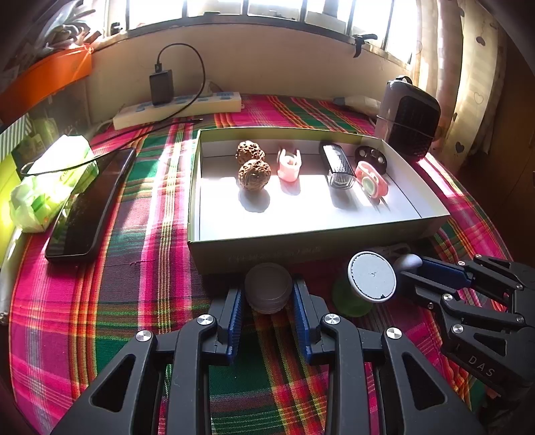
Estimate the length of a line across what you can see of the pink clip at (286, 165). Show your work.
Physical size ≈ 2.2 cm
Edges: (278, 165), (300, 166)
Size in the image = √((300 - 278)² + (166 - 165)²) = 22 px
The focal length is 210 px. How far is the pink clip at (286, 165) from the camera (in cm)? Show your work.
Distance = focal length · physical size / size in the image = 210 · 2.2 / 22 = 21.0 cm
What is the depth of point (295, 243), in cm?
12.0
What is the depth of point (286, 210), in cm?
17.5
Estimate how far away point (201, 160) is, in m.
0.204
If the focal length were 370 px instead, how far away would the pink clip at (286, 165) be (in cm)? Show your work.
Distance = focal length · physical size / size in the image = 370 · 2.2 / 22 = 37.0 cm
